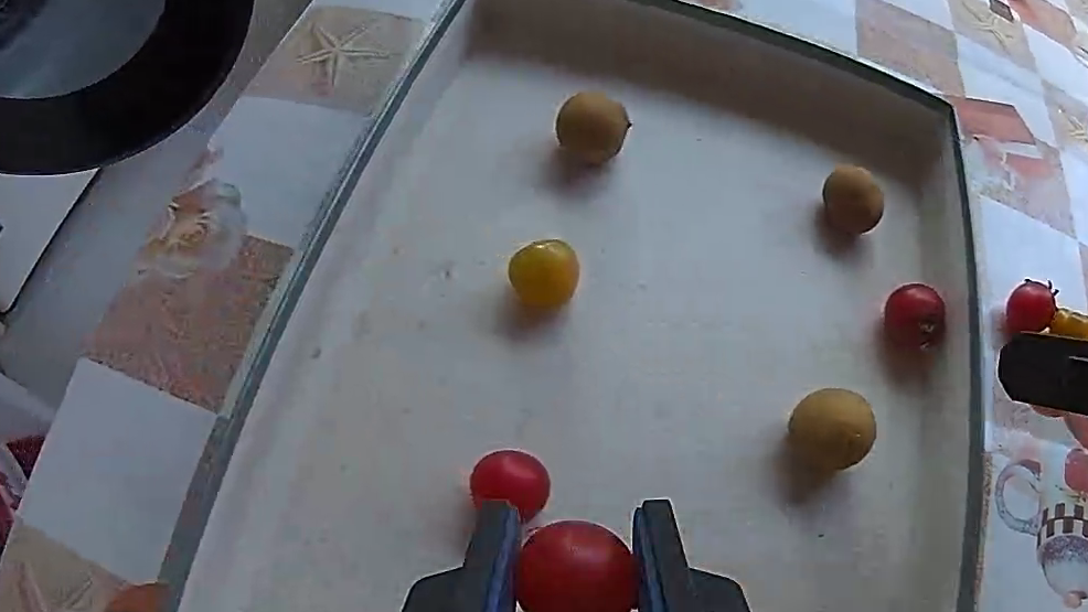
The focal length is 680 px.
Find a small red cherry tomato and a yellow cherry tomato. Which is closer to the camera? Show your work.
Small red cherry tomato: at (505, 475), depth ≈ 17.8 cm
Yellow cherry tomato: at (543, 271), depth ≈ 20.5 cm
Compare the depths: 17.8 < 20.5
Answer: small red cherry tomato
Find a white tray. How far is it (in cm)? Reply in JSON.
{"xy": [395, 365], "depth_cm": 20.7}
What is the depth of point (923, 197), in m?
0.26
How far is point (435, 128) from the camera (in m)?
0.25
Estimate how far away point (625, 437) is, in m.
0.20
